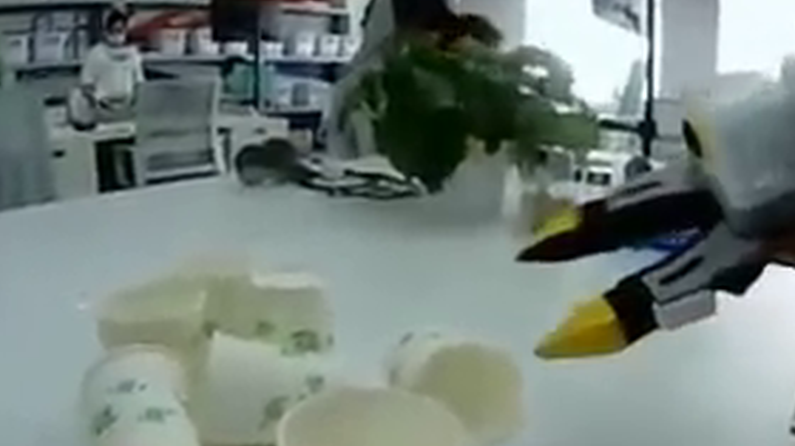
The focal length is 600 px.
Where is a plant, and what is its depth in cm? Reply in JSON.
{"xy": [444, 98], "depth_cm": 82.9}
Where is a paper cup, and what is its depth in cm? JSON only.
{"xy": [254, 382], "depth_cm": 32.0}
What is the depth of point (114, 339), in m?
0.33
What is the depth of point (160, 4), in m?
4.96
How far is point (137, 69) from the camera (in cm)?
392.5
